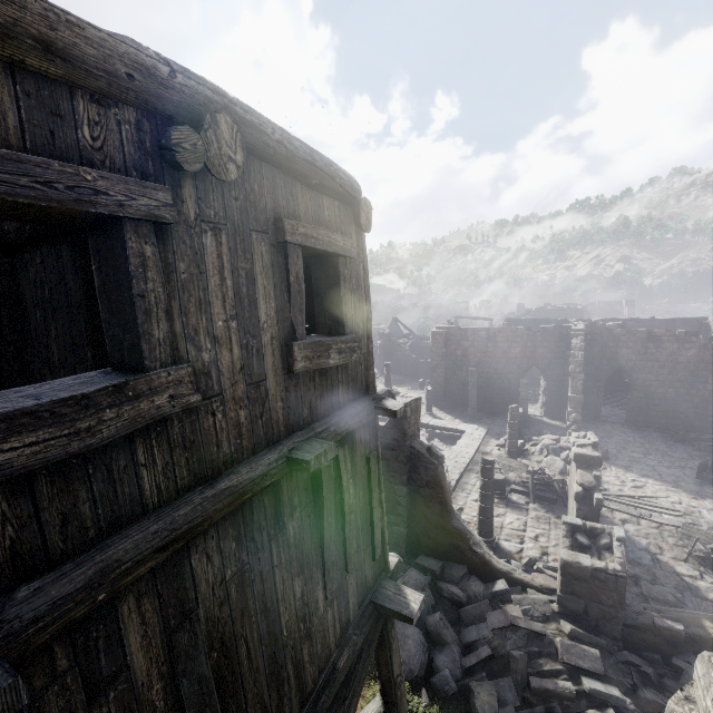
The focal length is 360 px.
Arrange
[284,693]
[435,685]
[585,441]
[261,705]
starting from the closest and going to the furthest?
[261,705] < [284,693] < [435,685] < [585,441]

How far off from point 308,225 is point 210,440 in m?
2.14

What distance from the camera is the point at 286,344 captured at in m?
3.33

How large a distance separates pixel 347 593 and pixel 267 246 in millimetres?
4186

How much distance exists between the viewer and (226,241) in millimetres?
2727

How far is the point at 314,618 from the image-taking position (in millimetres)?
3783

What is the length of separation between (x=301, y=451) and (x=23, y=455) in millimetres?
1948

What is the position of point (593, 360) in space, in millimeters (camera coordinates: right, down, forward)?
(16602, 273, 25000)

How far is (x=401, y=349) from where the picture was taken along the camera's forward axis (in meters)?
42.5

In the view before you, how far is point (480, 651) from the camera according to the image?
8336 mm

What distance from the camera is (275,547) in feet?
10.5

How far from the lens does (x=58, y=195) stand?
1.75m

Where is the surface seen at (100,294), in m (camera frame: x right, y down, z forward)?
(-1.62, -0.39, 2.26)

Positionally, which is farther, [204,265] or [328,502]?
[328,502]

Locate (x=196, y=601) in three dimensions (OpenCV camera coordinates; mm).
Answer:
(-1110, 1697, 2475)

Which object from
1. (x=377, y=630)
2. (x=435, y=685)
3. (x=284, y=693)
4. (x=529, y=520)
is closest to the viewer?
(x=284, y=693)

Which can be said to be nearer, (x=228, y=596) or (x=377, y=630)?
(x=228, y=596)

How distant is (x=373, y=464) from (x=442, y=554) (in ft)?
26.5

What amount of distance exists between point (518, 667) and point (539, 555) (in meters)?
5.49

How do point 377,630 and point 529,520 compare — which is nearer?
point 377,630

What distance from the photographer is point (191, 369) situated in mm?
2408

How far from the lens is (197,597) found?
97.7 inches

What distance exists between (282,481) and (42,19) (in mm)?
3279
